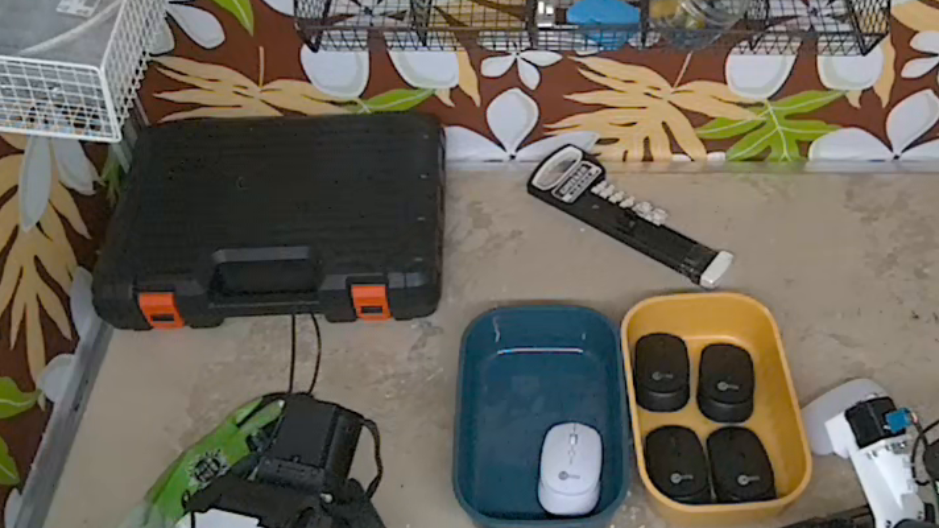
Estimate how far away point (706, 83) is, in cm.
116.7
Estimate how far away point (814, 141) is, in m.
1.245
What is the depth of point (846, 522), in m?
0.683
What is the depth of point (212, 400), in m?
1.019
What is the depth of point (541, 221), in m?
1.177
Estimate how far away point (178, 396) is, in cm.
102.8
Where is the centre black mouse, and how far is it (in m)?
(727, 371), 1.015 m
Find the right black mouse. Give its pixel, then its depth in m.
(739, 471), 0.927 m
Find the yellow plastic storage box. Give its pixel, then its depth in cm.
(753, 322), 101.1 cm
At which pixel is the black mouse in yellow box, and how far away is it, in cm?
(674, 456), 95.2 cm
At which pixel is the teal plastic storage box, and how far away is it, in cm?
(522, 371), 102.0 cm
